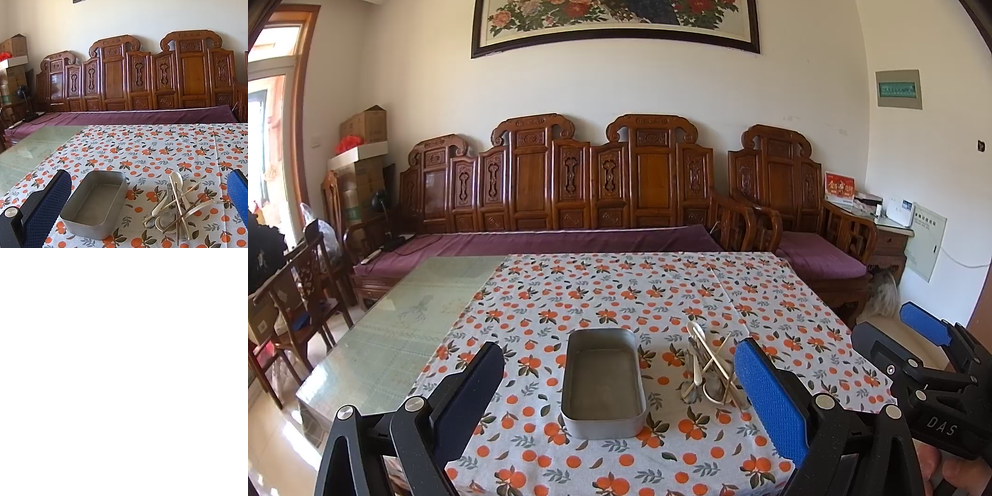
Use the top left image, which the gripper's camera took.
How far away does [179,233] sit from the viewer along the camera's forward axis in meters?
0.353

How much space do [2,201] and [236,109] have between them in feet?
4.768

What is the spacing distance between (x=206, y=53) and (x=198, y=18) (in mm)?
325

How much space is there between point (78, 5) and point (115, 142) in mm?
1610

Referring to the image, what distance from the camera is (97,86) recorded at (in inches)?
71.24

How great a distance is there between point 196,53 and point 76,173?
1.304 metres

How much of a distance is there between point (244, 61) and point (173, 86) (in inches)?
26.28

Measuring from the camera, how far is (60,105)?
6.625 feet

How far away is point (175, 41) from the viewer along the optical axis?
4.768ft

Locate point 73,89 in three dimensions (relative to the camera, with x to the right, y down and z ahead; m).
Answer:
(-0.533, -0.349, 1.929)

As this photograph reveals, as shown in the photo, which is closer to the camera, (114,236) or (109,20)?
(114,236)

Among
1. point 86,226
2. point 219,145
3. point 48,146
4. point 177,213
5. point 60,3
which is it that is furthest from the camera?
point 60,3

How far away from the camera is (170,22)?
144.9cm

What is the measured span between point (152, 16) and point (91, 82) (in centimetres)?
84.9

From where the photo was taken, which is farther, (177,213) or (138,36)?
(138,36)

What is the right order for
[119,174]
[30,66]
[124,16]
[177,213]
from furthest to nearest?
[30,66]
[124,16]
[119,174]
[177,213]

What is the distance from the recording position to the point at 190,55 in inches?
56.31

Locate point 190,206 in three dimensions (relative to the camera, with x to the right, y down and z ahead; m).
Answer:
(0.156, 0.202, 0.413)

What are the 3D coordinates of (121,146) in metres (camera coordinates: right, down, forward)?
(-0.014, 0.097, 0.809)

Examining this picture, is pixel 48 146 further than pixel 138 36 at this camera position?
No

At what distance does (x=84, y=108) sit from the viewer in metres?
1.899

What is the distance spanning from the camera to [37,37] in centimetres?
200.6

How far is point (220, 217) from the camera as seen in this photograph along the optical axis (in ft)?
1.222
